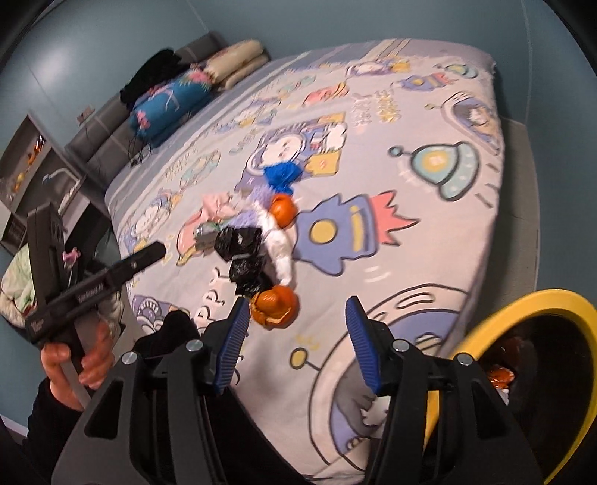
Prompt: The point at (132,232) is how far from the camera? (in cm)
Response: I'd estimate 66.3 cm.

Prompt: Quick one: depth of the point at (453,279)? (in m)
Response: Close to 0.228 m.

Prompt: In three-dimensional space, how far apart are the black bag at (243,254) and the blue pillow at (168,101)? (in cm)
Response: Estimated: 143.7 cm.

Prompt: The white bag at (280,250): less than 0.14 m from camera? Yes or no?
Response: no

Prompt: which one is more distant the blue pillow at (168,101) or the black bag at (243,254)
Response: The blue pillow lies farther out.

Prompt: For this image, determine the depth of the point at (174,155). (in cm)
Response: Its depth is about 94.4 cm.

